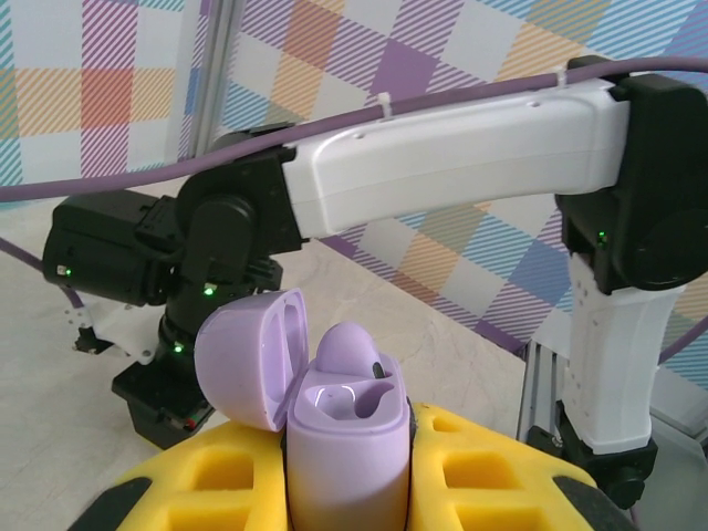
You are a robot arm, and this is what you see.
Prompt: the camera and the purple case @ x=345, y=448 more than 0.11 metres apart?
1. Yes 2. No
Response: 2

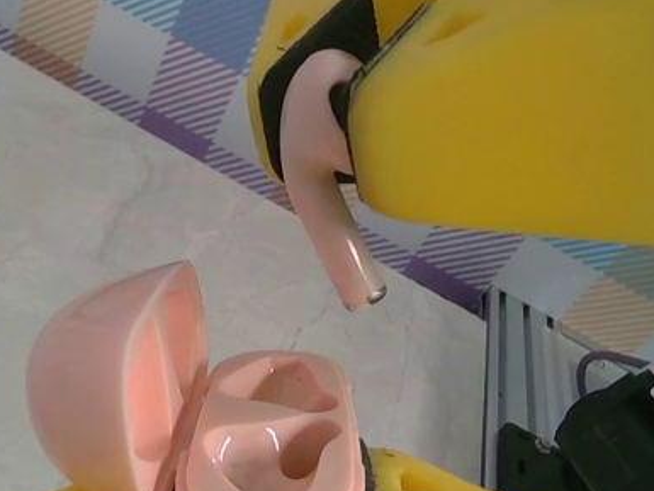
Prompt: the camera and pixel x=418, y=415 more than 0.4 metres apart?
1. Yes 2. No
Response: 1

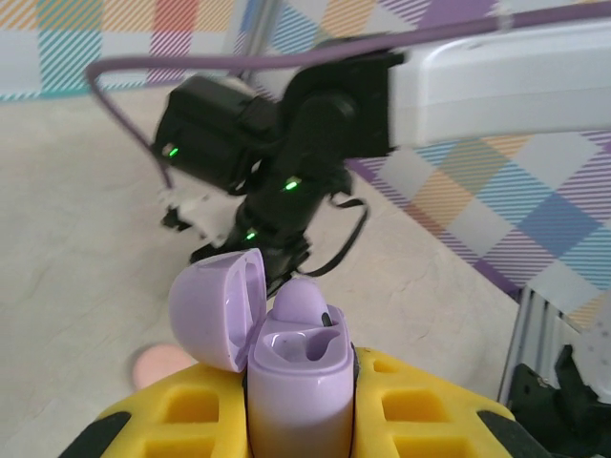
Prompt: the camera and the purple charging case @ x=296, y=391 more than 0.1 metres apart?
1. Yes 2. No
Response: 2

